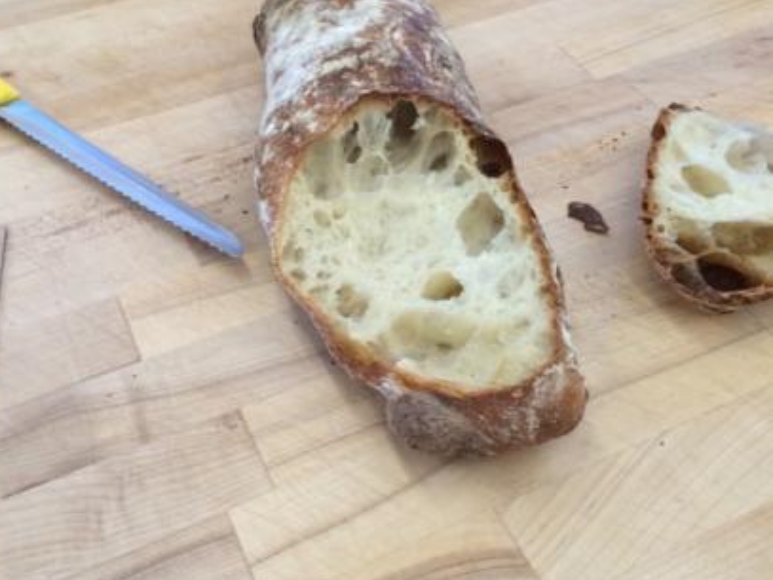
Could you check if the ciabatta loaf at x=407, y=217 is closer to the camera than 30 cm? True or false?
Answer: false
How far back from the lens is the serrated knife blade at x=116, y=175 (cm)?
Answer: 66.9 cm
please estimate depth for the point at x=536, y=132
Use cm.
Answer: 71.0 cm
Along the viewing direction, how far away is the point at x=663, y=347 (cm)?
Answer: 62.2 cm
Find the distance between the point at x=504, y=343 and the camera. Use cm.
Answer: 58.5 cm
